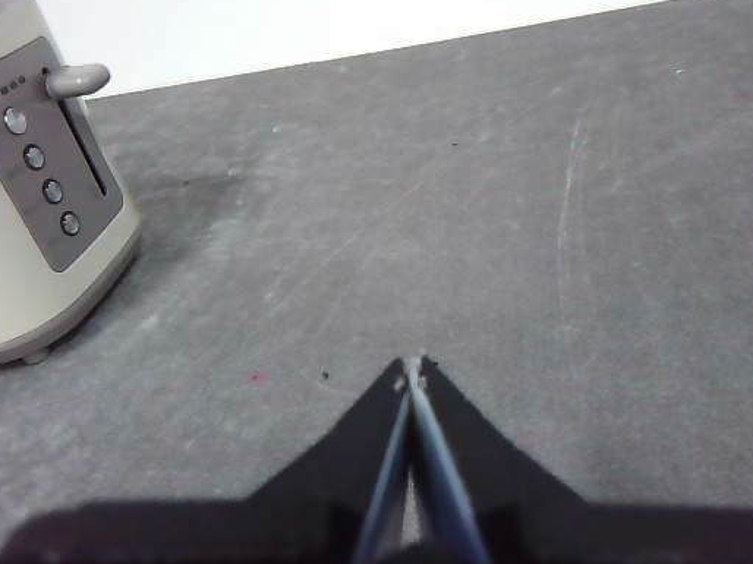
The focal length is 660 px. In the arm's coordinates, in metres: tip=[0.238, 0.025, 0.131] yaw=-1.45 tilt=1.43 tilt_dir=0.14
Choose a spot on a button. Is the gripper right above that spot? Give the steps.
Button: pixel (13, 117)
Going straight down, the gripper lands: below the image
Offset right in the image ≈ -0.204 m
Offset up in the image ≈ 0.234 m
Image right, in the arm's axes = (cos(yaw), sin(yaw)) = (cos(-1.45), sin(-1.45)) = (0.121, -0.993)
Image up, in the arm's axes = (-sin(yaw), cos(yaw)) = (0.993, 0.121)
Move = offset right × image right + offset up × image up = -0.204 × (0.121, -0.993) + 0.234 × (0.993, 0.121) = (0.208, 0.231) m
New position = tip + move = (0.238, 0.025) + (0.208, 0.231) = (0.446, 0.256) m
Length of the move = √(0.208² + 0.231²) = 0.311 m
Lined up (within 0.02 m)? 0.311 ≥ 0.02, so no
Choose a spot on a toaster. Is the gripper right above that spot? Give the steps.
Toaster: pixel (37, 220)
Going straight down, the gripper lands: below the image
Offset right in the image ≈ -0.206 m
Offset up in the image ≈ 0.218 m
Image right, in the arm's axes = (cos(yaw), sin(yaw)) = (cos(-1.45), sin(-1.45)) = (0.121, -0.993)
Image up, in the arm's axes = (-sin(yaw), cos(yaw)) = (0.993, 0.121)
Move = offset right × image right + offset up × image up = -0.206 × (0.121, -0.993) + 0.218 × (0.993, 0.121) = (0.192, 0.231) m
New position = tip + move = (0.238, 0.025) + (0.192, 0.231) = (0.430, 0.256) m
Length of the move = √(0.192² + 0.231²) = 0.300 m
Lined up (within 0.02 m)? 0.300 ≥ 0.02, so no
